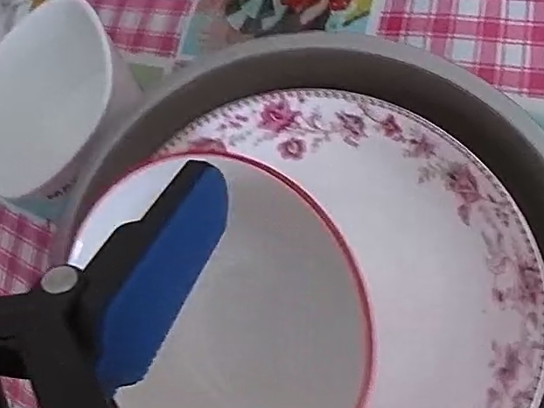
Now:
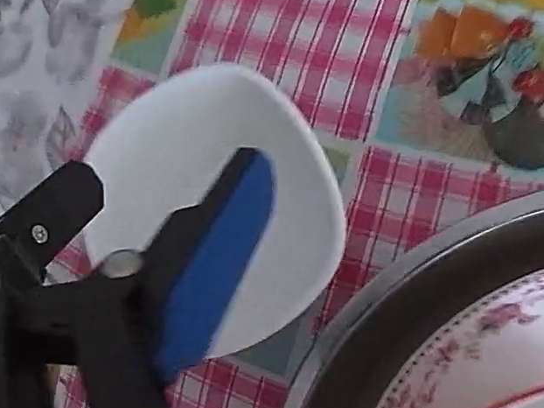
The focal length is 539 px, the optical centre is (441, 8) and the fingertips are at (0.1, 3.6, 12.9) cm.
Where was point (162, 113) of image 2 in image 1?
[15, 54]
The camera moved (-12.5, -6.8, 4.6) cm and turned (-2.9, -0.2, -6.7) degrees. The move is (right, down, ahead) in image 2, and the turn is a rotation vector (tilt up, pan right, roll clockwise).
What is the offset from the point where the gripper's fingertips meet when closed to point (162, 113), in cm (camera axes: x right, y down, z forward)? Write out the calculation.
In image 1: (15, 54)
Lens distortion: too large to triangulate
Estimated depth ≈ 20.1 cm
Right of the camera ≈ -11.7 cm
Down from the camera ≈ 4.4 cm
From the fingertips = (right, down, depth) − fingertips = (-11.7, 4.4, 20.1) − (0.1, 3.6, 12.9) = (-11.8, 0.8, 7.2) cm
Would closing now pinch that exact spot? no
